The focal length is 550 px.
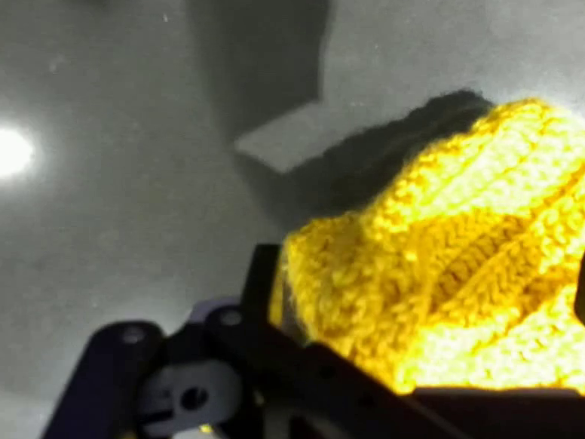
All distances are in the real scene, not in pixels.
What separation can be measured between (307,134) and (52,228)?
0.456 ft

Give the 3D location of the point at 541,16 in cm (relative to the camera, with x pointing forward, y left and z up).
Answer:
(24.4, -11.4, 9.3)

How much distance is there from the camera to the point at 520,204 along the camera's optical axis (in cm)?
18.8

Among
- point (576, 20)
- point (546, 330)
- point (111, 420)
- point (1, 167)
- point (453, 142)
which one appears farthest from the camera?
point (1, 167)

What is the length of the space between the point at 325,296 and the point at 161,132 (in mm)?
138

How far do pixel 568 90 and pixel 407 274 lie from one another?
137 mm

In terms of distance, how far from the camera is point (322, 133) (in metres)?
0.267

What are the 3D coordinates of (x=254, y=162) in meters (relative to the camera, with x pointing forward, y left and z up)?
(0.273, 0.018, 0.028)

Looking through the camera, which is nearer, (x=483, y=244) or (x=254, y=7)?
(x=483, y=244)

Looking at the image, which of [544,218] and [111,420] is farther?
[544,218]

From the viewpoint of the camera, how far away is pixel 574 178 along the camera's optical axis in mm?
188

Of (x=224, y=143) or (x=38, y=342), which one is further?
(x=38, y=342)

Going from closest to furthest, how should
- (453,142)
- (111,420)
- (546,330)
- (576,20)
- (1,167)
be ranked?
1. (111,420)
2. (546,330)
3. (453,142)
4. (576,20)
5. (1,167)

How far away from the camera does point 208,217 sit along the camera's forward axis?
11.07 inches

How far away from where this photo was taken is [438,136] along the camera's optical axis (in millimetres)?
259

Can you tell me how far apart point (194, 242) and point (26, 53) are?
122 millimetres

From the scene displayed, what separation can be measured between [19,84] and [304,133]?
14.3cm

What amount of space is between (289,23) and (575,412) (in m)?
0.218

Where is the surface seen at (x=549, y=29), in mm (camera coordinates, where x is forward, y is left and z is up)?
(245, -118, 87)

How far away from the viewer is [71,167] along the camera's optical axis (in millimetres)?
285

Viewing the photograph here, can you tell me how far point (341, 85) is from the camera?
0.860 ft

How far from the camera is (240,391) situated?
114 mm

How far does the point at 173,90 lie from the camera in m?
0.273
